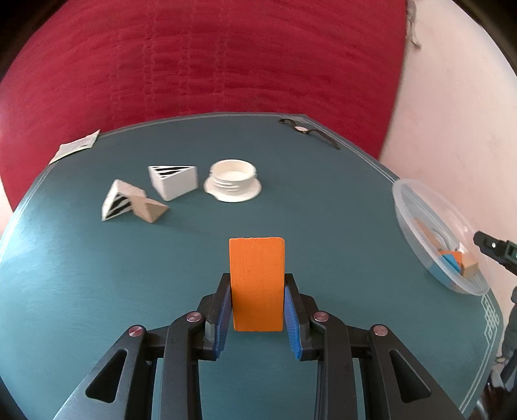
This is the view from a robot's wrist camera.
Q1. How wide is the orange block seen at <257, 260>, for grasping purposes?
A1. About 2.9cm.

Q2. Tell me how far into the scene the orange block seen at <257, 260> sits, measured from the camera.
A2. About 10.4cm.

